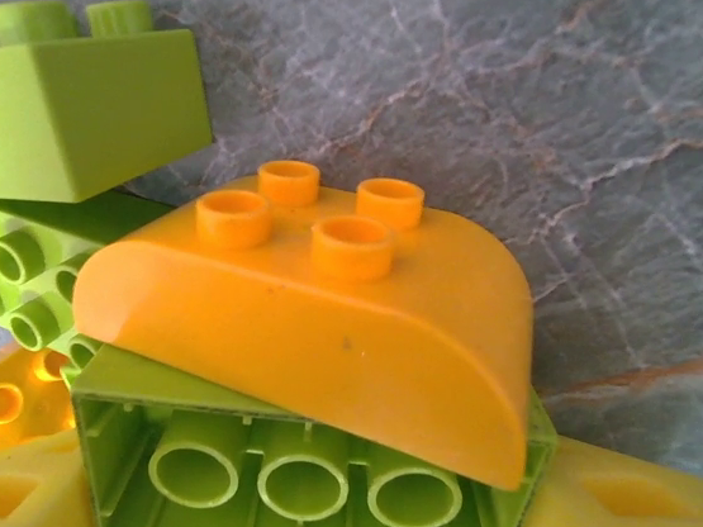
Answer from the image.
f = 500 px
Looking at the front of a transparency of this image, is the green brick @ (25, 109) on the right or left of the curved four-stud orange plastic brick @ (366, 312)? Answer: left
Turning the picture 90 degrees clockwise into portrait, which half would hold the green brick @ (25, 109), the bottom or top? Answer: top
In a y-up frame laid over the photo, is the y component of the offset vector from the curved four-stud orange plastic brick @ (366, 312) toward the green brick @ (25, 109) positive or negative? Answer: positive
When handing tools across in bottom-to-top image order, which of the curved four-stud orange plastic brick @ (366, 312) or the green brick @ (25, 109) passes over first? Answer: the curved four-stud orange plastic brick
